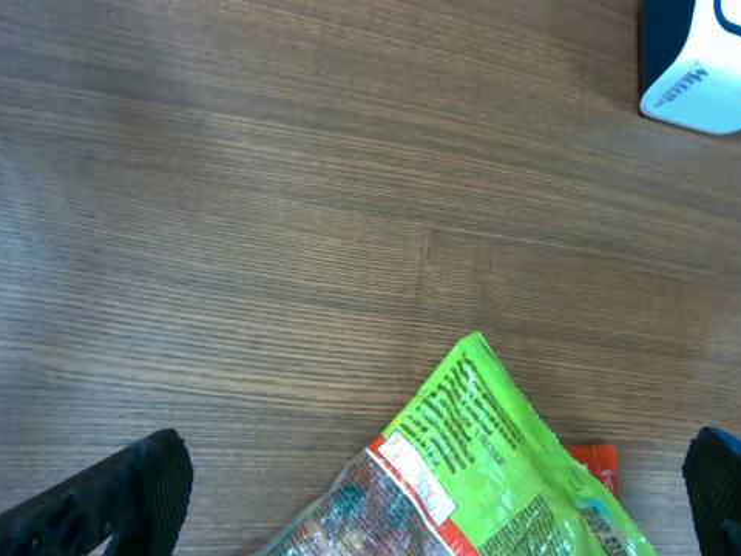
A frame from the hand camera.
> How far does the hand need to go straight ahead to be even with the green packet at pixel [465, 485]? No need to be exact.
9 cm.
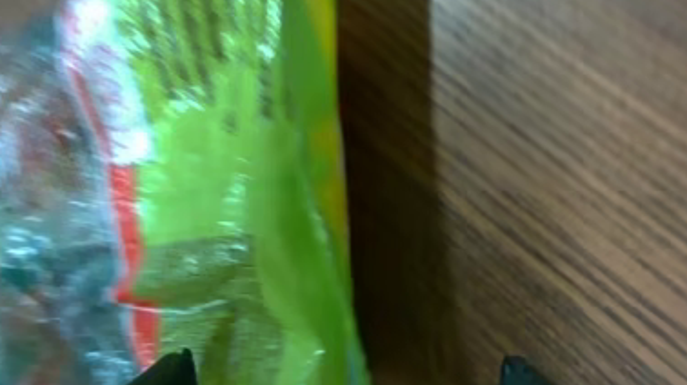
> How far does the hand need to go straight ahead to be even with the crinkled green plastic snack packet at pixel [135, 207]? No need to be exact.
5 cm.
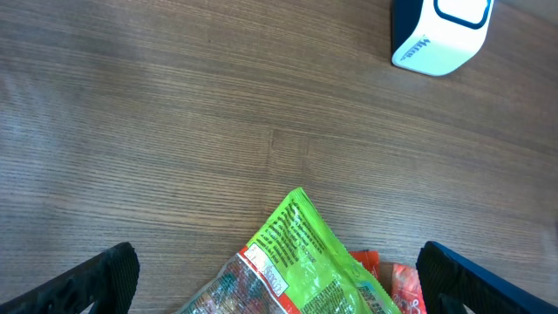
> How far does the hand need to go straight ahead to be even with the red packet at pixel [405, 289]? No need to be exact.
11 cm.
